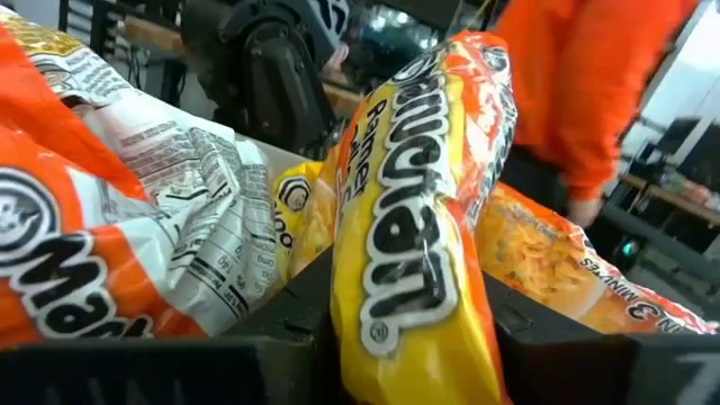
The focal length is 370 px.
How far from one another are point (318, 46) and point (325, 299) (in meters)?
0.163

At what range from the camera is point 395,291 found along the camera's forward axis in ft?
0.198

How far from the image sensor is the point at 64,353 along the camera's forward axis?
3.5 cm

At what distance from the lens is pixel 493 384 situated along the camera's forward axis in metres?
0.057

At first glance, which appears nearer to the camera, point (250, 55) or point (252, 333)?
point (252, 333)

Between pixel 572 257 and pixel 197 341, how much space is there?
0.108m

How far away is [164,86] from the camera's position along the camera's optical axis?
1.165m

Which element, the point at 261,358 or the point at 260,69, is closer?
the point at 261,358

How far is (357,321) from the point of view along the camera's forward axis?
0.200 feet

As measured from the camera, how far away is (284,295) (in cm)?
7.4

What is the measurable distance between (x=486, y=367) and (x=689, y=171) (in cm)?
360.0

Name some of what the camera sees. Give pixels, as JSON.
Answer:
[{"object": "orange-yellow packet", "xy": [416, 203]}]

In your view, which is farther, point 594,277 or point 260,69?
point 260,69

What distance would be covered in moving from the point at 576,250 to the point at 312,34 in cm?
15.6

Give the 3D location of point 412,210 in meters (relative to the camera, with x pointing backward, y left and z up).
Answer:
(-0.065, -0.009, -0.001)

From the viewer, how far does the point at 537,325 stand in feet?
0.208

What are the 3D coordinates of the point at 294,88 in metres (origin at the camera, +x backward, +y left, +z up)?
(-0.187, 0.032, 0.058)

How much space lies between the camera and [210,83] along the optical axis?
189mm
